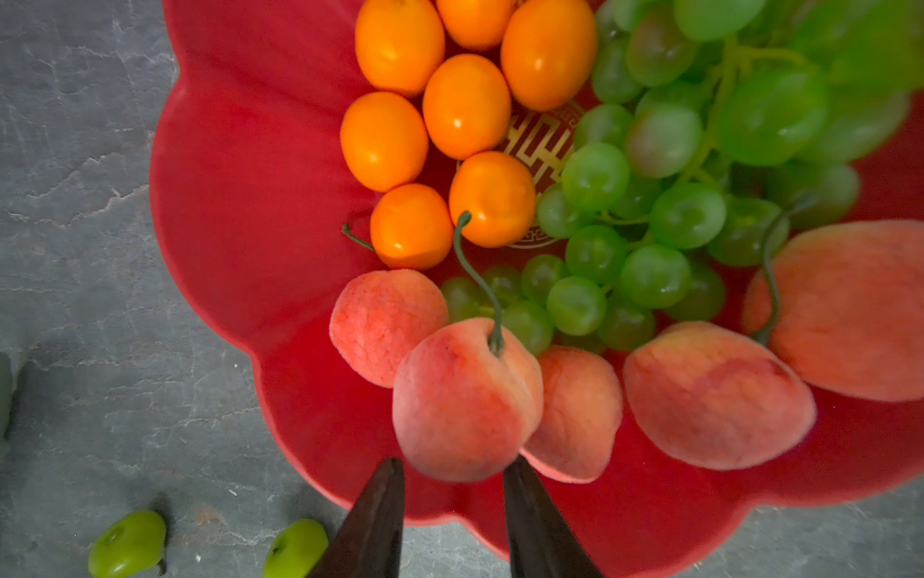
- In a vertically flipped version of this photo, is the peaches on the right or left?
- Right.
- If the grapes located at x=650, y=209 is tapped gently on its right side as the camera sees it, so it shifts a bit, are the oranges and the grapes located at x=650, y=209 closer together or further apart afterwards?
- Closer together.
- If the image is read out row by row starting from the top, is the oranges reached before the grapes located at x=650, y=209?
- Yes.
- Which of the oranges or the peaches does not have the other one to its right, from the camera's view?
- The peaches.
